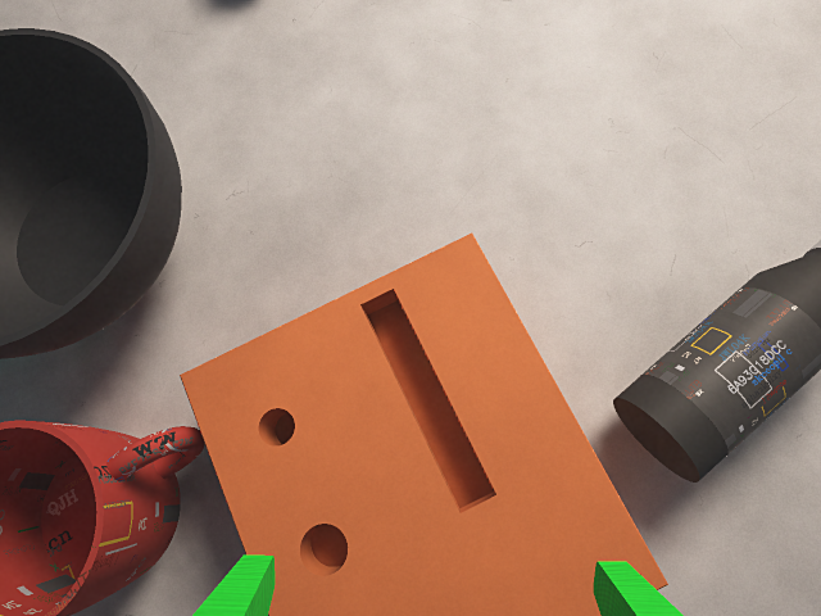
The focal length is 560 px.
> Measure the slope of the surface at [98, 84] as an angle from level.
75 deg
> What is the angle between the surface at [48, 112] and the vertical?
32 deg
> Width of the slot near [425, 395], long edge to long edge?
0.6 in
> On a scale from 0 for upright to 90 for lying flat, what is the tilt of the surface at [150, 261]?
10 deg
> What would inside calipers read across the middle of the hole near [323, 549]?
0.7 in
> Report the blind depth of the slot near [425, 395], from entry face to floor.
0.7 in
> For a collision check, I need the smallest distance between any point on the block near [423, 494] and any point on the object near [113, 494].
0.2 in
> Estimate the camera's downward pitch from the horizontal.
75 deg
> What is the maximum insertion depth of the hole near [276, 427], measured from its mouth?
0.8 in
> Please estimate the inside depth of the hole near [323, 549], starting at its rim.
0.7 in
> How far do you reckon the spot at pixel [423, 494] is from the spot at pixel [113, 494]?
4.5 in
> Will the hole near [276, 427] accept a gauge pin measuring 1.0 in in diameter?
no
